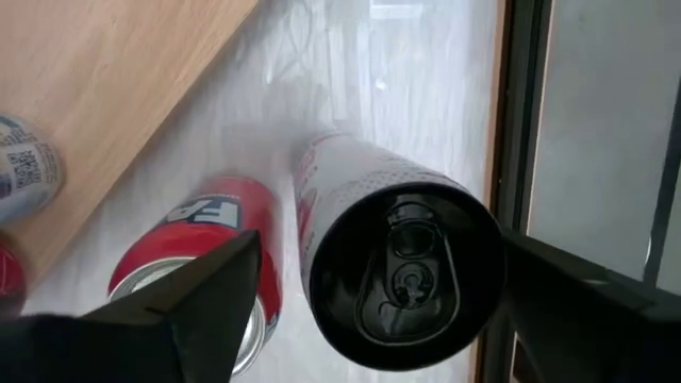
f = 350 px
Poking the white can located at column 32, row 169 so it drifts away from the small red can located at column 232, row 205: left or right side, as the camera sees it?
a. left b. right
b.
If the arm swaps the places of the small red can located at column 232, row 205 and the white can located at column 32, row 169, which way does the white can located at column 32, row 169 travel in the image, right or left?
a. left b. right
b.
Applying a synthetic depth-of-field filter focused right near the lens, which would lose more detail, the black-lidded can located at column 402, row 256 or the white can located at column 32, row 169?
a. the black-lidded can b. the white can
b.
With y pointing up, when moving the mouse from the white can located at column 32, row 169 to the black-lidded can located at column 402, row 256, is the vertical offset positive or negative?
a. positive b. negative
b.
